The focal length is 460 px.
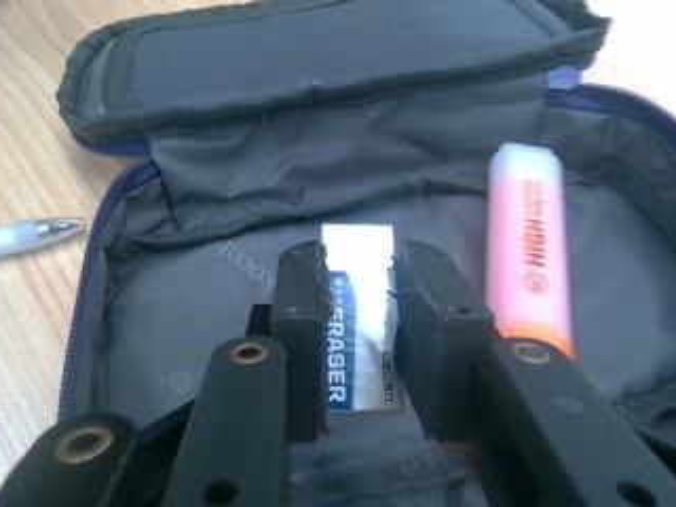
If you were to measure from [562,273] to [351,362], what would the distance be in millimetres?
91

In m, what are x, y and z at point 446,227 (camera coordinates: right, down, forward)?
(0.041, -0.010, 0.176)

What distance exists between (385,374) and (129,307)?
0.325ft

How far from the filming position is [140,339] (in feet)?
0.478

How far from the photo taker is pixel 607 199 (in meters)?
0.186

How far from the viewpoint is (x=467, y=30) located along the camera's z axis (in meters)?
0.192

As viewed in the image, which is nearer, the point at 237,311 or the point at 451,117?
the point at 237,311

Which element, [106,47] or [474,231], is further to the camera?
[106,47]

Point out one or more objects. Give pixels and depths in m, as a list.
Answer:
- pink-and-orange highlighter marker [529,254]: 0.151 m
- blue printed sleeve [355,307]: 0.096 m
- blue zip [189,222]: 0.170 m

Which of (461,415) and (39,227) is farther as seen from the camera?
(39,227)

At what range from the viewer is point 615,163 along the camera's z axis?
18.6 cm

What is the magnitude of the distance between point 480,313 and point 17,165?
19.9cm

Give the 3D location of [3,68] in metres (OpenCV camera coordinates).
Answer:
(-0.163, -0.090, 0.215)

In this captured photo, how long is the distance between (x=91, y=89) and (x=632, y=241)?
0.705ft

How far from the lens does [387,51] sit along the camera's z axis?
0.183 meters

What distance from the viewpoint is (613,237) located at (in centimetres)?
17.5

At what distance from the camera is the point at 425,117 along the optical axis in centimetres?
18.0

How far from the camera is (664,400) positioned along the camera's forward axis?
5.50 inches
